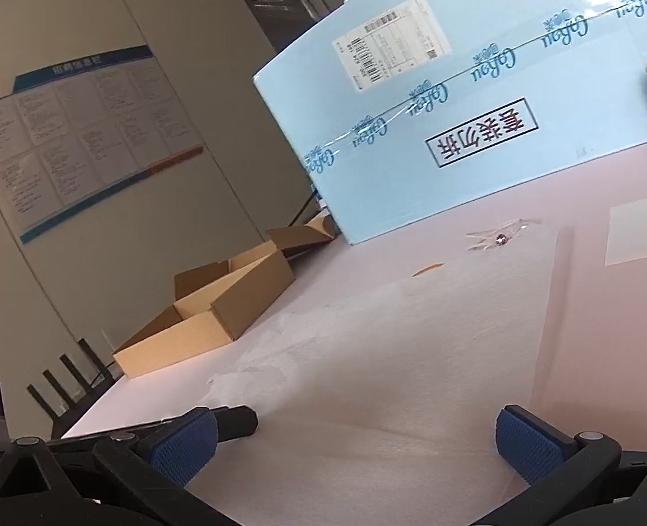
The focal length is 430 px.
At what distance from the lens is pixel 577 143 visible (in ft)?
1.280

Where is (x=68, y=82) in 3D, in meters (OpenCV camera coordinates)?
(-1.264, -0.918, 1.754)

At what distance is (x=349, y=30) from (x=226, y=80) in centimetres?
242.8

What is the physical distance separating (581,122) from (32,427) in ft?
5.704

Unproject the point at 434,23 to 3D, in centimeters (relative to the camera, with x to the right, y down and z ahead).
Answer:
(11.4, -26.3, 41.1)

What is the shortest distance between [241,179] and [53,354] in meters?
1.449

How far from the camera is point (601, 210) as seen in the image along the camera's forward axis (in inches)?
10.61

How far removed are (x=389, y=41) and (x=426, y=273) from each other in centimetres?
27.8

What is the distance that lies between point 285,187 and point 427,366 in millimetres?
2602

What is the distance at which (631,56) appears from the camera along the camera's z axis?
313 millimetres

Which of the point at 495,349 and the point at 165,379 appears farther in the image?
the point at 165,379

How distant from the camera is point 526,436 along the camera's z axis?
0.105 meters

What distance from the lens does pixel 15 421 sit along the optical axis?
47.02 inches

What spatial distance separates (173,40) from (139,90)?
533 mm

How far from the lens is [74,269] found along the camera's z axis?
1.581 m

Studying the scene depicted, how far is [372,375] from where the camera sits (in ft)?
0.813

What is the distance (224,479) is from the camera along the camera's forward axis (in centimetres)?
22.5

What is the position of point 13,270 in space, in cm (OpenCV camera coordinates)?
(-120.3, -0.6, 137.5)

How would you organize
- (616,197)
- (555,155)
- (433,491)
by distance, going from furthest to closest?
1. (555,155)
2. (616,197)
3. (433,491)

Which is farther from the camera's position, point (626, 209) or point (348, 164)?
point (348, 164)

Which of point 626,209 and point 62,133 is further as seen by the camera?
point 62,133

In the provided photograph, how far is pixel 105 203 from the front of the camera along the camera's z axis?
1.774 metres

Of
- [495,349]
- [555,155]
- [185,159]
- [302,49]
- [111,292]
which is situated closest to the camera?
[495,349]
